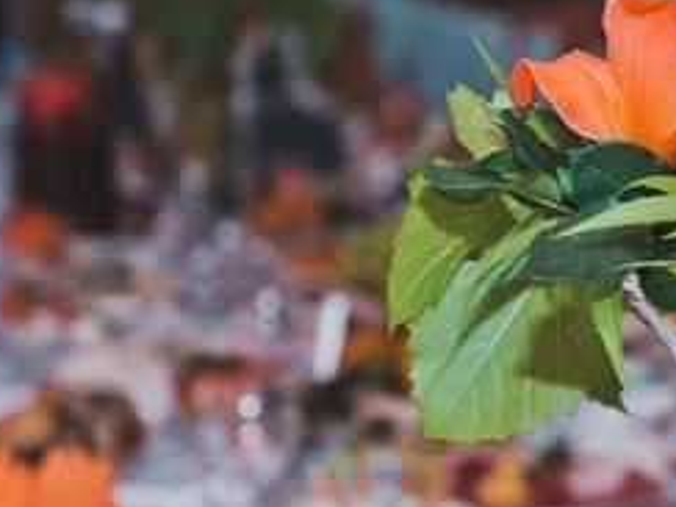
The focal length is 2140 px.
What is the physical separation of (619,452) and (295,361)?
0.44 metres

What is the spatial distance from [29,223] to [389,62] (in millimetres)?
3635

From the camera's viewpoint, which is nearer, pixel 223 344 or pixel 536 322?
pixel 536 322

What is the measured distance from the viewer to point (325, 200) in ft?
11.9

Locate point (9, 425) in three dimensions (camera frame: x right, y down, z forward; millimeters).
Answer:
(-310, 163, 2074)

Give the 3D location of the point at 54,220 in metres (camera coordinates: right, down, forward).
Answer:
(-0.47, -0.06, 3.58)

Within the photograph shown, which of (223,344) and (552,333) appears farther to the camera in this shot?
(223,344)

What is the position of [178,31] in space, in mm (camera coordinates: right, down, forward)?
(-275, -384, 3733)

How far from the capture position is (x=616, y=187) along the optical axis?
3.23 feet

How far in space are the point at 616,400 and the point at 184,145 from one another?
2865 mm

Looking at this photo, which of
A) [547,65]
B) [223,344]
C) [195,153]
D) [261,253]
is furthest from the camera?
[195,153]

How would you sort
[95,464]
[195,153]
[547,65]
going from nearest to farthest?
[547,65]
[95,464]
[195,153]

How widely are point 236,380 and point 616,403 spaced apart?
862 millimetres

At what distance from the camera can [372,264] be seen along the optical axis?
8.64ft

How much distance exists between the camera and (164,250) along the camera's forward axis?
11.2 ft

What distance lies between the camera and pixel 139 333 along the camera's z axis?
281cm

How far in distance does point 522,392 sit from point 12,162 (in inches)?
133

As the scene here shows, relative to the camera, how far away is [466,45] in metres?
6.39

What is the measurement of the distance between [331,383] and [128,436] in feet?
0.74

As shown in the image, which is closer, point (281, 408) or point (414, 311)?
point (414, 311)

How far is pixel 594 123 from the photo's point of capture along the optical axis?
102 cm

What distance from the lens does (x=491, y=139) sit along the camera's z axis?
111cm

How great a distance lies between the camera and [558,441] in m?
2.05
